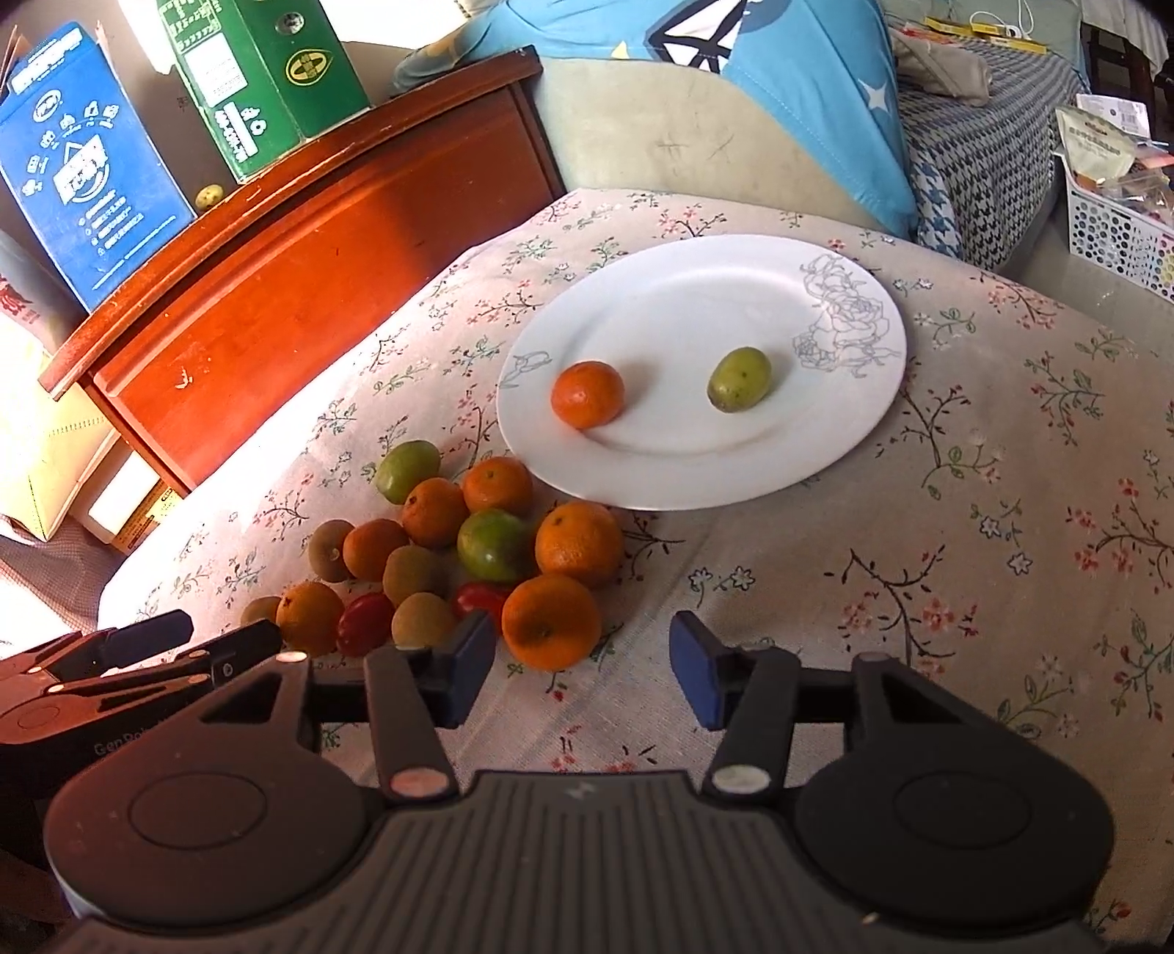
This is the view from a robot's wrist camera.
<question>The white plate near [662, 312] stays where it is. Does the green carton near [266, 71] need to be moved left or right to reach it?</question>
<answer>right</answer>
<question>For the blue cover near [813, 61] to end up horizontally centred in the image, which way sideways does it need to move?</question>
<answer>left</answer>
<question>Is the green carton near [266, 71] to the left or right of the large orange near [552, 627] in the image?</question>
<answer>left</answer>
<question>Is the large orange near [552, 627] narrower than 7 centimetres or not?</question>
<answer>yes</answer>
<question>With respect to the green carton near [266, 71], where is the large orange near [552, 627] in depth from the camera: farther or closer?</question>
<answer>closer</answer>
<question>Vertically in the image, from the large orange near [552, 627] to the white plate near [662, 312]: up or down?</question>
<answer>up</answer>
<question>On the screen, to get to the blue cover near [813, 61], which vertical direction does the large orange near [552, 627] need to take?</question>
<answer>up</answer>
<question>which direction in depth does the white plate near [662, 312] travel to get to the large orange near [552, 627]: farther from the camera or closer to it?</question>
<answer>closer</answer>
